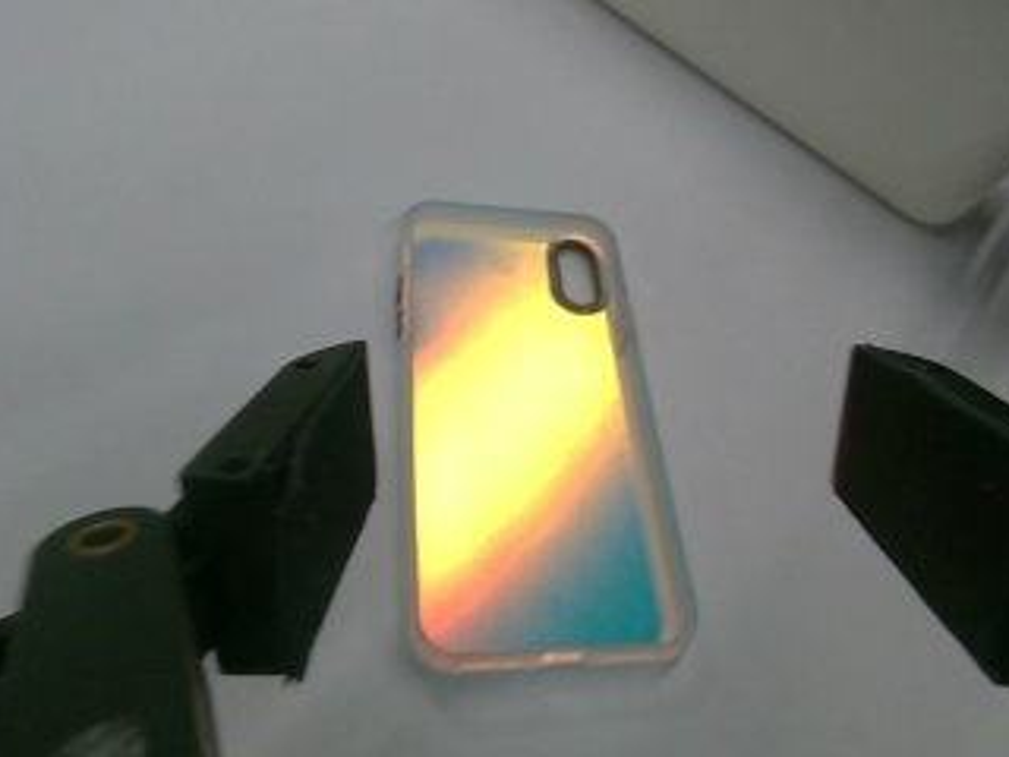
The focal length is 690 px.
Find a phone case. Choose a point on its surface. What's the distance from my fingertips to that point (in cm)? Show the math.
Where the fingertips would meet: pixel (597, 391), depth ≈ 11.2 cm
Phone case: pixel (531, 440), depth ≈ 20.0 cm
Forward = object depth − fingertip depth = 20.0 − 11.2 = 8.8 cm
Right of the fingertips ≈ -1.1 cm
Down from the fingertips ≈ 1.6 cm
Total distance = √(forward² + right² + down²) = √(8.8² + (-1.1)² + 1.6²) = 9.0 cm
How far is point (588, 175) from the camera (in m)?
0.273
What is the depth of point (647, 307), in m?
0.241
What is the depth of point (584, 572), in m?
0.183
